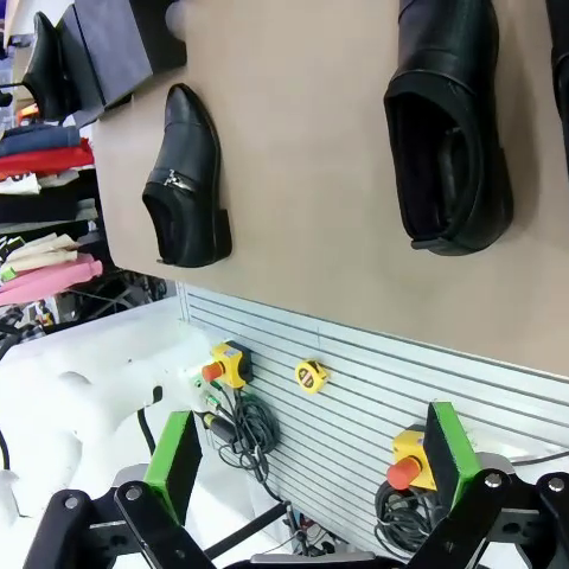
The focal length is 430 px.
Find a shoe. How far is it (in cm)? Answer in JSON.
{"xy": [192, 228], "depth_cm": 56.5}
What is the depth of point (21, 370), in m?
1.631
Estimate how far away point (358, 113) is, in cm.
39.8
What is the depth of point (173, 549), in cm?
7.9
